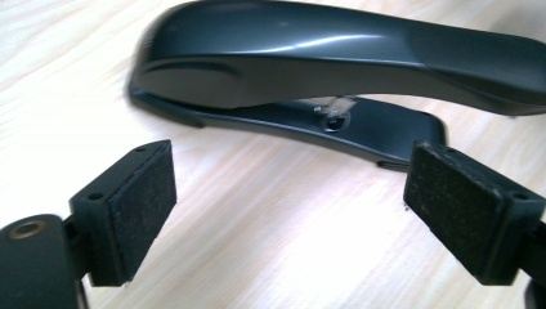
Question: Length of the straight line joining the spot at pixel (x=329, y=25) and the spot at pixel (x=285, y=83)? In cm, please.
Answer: Roughly 3.4 cm in a straight line.

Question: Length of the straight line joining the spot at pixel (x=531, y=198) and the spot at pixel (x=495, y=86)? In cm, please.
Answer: Roughly 9.5 cm in a straight line.

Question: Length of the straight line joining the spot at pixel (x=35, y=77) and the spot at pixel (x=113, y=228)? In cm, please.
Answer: Roughly 17.1 cm in a straight line.

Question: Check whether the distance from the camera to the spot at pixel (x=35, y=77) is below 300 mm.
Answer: yep

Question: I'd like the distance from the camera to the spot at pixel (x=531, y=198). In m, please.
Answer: Close to 0.064 m.

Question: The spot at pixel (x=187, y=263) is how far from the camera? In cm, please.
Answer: The camera is 16.1 cm from the spot at pixel (x=187, y=263).

